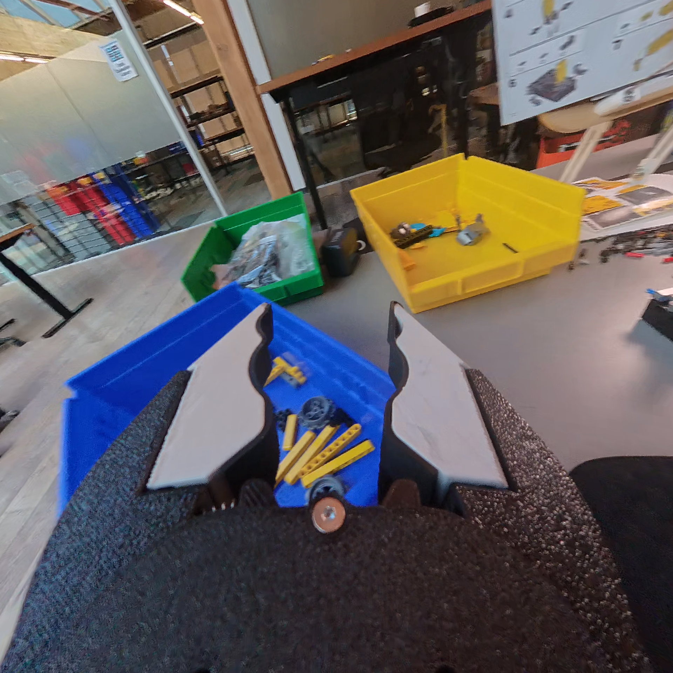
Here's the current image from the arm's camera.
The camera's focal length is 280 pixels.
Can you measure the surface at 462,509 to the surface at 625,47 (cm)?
About 48.1 cm apart.
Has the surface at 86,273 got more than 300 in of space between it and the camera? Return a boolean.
False
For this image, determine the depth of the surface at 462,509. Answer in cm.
The camera is 5.8 cm from the surface at 462,509.
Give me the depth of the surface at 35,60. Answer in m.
The depth is 2.889 m.
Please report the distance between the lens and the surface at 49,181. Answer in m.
About 3.577 m.
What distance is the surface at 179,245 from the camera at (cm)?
349.2 cm.
